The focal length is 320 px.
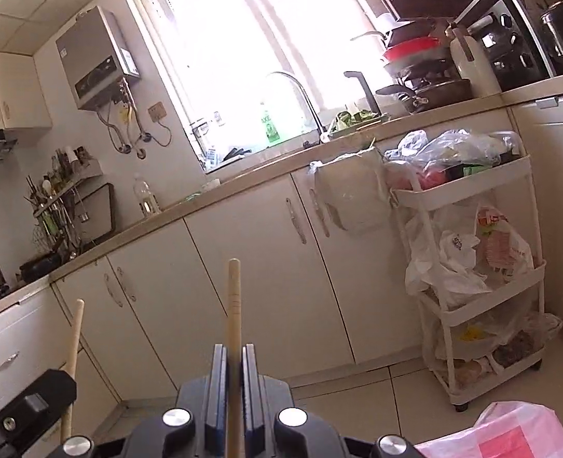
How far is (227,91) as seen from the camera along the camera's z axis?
151.3cm

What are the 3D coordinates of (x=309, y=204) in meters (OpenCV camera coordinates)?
(0.081, -0.073, 0.932)

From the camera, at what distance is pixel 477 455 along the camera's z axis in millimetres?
224

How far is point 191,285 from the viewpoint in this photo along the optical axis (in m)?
1.046

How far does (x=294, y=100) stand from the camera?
1.445 metres

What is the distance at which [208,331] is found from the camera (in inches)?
42.41

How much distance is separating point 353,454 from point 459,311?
718 mm

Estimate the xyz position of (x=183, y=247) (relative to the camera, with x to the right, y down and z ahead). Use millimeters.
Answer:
(-323, 57, 1020)

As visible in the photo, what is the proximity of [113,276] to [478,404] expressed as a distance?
132.0 centimetres

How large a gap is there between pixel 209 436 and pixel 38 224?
205.3 cm

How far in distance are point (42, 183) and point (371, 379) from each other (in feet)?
6.354

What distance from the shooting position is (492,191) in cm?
79.0

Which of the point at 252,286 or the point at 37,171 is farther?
the point at 37,171

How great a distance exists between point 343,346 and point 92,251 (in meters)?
0.997

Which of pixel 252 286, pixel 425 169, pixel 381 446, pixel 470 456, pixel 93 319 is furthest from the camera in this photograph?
pixel 93 319

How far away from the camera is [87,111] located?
150.1cm

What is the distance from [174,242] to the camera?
1.021 metres

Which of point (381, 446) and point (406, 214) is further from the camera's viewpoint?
point (406, 214)

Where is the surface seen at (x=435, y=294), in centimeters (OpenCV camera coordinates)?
(38.2, 14.5, 70.7)

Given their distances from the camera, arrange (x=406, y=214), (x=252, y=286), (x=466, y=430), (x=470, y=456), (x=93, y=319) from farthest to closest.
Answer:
(x=93, y=319) > (x=252, y=286) > (x=406, y=214) > (x=466, y=430) > (x=470, y=456)

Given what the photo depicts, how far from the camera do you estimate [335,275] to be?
963 mm

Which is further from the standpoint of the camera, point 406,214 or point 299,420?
point 406,214

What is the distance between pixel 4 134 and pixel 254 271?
142.4 centimetres
